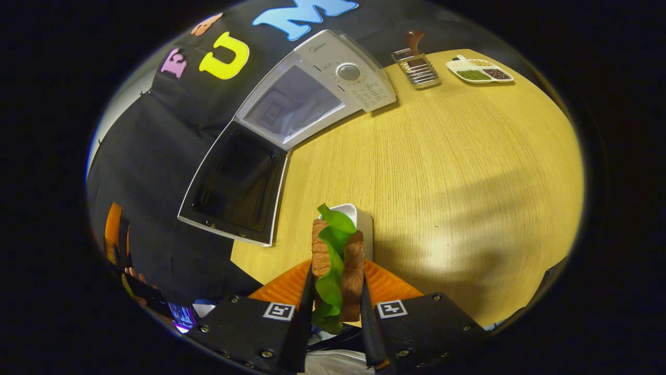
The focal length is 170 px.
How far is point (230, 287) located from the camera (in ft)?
2.684

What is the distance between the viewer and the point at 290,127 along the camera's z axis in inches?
17.88

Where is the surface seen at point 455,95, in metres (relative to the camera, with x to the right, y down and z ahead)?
(0.243, -0.219, 0.215)

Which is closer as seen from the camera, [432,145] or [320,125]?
[432,145]

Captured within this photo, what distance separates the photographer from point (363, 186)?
28.1 cm

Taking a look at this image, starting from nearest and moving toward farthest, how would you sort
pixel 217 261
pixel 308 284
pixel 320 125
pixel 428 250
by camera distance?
1. pixel 308 284
2. pixel 428 250
3. pixel 320 125
4. pixel 217 261

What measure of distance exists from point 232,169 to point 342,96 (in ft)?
1.059

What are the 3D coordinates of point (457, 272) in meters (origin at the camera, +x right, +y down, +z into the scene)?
(0.144, 0.108, 0.133)

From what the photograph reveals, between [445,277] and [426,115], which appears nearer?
[445,277]

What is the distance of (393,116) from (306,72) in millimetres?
213

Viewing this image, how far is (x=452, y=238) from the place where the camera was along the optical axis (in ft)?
0.515

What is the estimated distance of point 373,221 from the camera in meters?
0.241

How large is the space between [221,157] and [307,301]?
15.34 inches

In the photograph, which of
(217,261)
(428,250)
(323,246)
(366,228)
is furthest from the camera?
(217,261)

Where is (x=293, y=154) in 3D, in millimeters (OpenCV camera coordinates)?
(-129, -129, 500)

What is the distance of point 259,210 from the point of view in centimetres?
37.1

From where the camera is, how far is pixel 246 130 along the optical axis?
1.290 feet

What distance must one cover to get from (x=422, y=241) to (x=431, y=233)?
0.017 metres

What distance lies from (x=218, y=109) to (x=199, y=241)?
1.019 metres

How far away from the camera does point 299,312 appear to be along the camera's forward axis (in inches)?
2.59

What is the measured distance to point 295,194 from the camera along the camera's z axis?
0.400 m

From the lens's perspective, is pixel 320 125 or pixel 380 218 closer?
pixel 380 218

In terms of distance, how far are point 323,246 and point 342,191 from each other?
0.192 metres
